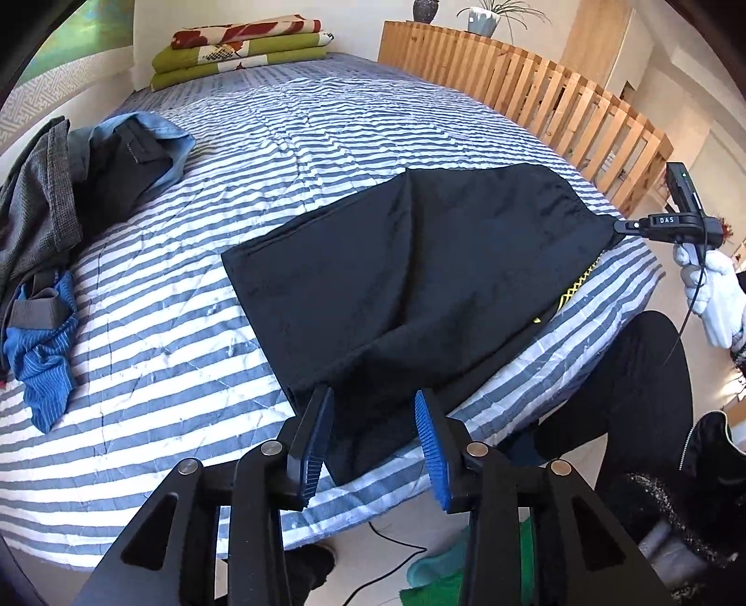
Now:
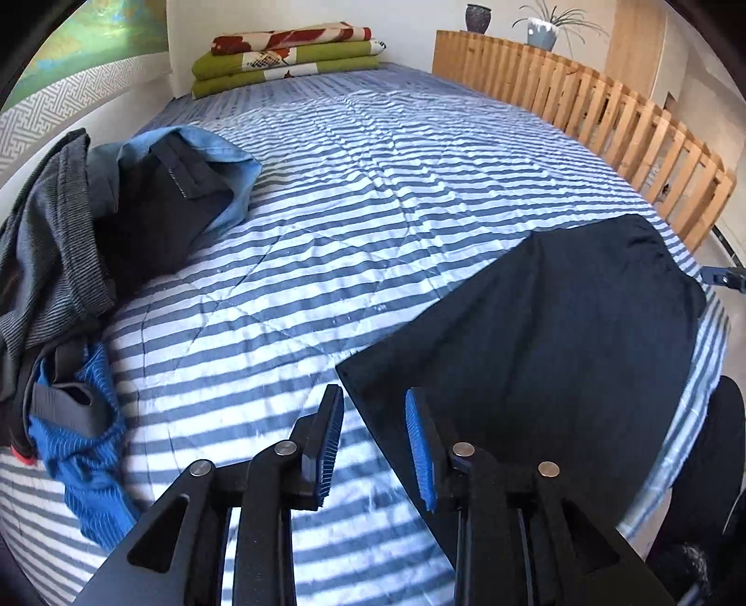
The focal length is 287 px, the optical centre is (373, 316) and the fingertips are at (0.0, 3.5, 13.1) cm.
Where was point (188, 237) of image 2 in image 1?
[137, 192]
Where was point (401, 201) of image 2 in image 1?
[298, 158]
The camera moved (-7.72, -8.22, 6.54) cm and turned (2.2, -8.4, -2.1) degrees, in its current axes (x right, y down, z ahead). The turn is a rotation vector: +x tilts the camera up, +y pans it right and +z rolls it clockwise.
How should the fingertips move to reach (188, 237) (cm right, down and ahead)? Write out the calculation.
In image 1: (137, 192)
Lens distortion: too large to triangulate
Depth ~ 23.6 cm
Right of the camera ~ -18.5 cm
Down from the camera ~ -7.9 cm
From the fingertips = (right, down, depth) - fingertips = (-18.5, -7.9, 23.6) - (0.0, 3.5, 13.1) = (-18.5, -11.4, 10.5) cm
Would the fingertips close on that exact spot? no
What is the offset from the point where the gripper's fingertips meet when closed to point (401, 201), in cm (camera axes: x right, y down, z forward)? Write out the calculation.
In image 1: (298, 158)
Lens distortion: too large to triangulate
Depth ~ 31.1 cm
Right of the camera ~ 3.2 cm
Down from the camera ~ -13.3 cm
From the fingertips = (right, down, depth) - fingertips = (3.2, -13.3, 31.1) - (0.0, 3.5, 13.1) = (3.2, -16.8, 18.0) cm
Would the fingertips close on that exact spot? no
